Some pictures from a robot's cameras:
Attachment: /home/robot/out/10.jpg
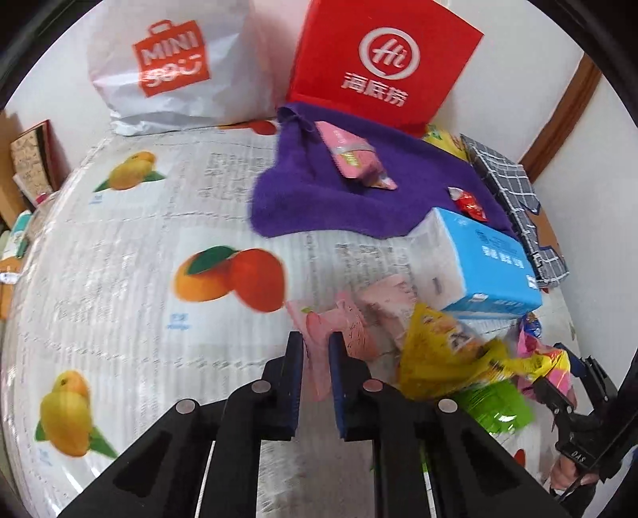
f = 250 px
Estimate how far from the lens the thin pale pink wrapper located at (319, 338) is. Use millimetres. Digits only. 153
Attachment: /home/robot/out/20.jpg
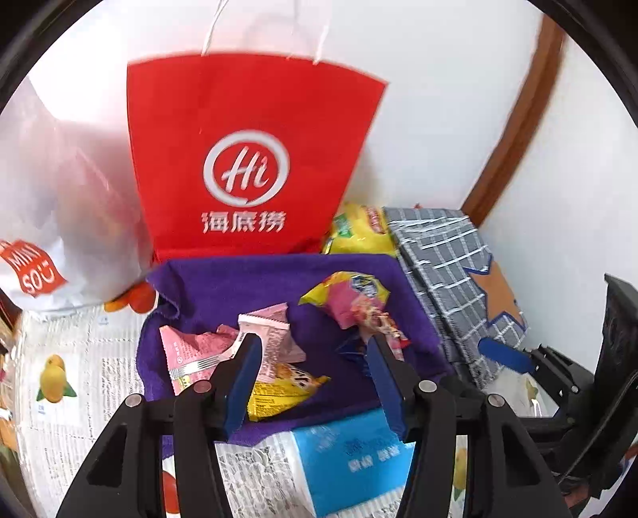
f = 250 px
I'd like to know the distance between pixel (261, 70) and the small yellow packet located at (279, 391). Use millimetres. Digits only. 274
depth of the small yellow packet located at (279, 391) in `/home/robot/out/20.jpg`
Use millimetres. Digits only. 202
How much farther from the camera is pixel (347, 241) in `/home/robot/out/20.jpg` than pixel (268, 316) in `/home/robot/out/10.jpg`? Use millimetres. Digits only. 201
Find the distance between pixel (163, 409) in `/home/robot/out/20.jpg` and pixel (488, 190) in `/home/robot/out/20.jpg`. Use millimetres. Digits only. 712
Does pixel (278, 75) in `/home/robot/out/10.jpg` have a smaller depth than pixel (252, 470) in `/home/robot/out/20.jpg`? No
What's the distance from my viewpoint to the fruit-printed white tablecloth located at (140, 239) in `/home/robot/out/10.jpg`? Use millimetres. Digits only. 162
